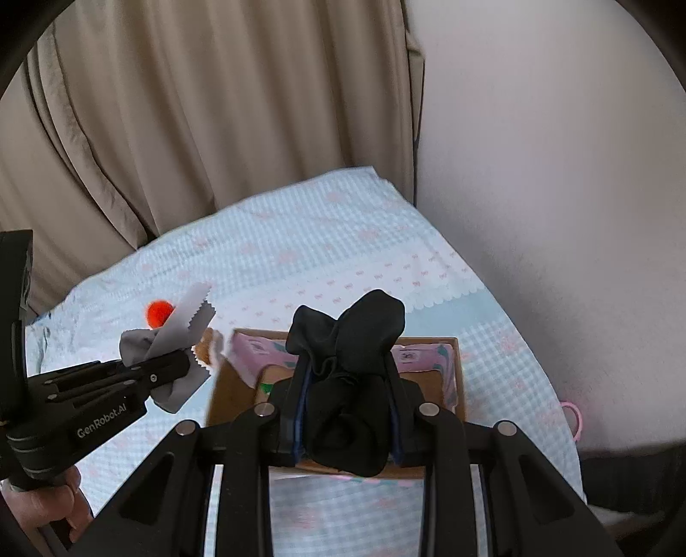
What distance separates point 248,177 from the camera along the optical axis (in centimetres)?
78.7

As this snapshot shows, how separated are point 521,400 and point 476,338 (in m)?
0.132

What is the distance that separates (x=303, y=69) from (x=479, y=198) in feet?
1.941

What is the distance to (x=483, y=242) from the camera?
0.596 meters

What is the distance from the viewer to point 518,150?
14.45 inches

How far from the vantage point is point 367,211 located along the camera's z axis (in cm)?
63.1

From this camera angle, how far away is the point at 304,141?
733mm

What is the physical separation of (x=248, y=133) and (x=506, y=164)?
69.6 centimetres

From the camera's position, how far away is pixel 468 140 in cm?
50.1

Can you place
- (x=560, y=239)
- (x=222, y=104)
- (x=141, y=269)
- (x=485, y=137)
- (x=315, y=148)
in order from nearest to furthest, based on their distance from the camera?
(x=560, y=239) → (x=485, y=137) → (x=222, y=104) → (x=141, y=269) → (x=315, y=148)

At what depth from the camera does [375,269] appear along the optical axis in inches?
20.32

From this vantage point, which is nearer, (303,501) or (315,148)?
(303,501)

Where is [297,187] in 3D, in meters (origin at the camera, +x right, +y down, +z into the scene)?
(-0.122, -0.283, 0.686)

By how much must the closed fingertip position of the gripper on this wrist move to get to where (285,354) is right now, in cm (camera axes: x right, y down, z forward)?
(-8.2, 5.5, 23.9)

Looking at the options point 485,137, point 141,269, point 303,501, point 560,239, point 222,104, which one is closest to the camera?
point 303,501

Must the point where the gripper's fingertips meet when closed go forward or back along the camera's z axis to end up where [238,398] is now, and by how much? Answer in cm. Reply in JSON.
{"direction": "forward", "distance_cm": 21.3}

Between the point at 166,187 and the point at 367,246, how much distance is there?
2.264 feet

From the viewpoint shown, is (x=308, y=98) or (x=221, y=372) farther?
(x=308, y=98)

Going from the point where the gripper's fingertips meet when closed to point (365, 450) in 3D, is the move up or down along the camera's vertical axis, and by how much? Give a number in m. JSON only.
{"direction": "down", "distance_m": 0.024}

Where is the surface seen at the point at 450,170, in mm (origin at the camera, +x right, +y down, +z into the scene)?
(297, -330, 631)

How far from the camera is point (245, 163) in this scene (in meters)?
0.744

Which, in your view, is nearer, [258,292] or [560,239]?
[560,239]

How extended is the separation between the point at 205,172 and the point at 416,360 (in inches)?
33.49

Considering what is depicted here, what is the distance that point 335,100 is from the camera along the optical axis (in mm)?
651

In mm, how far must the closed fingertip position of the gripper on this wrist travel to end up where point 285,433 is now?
63

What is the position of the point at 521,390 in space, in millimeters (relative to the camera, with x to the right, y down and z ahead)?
(278, 155, 322)

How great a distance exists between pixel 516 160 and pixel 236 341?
58.6cm
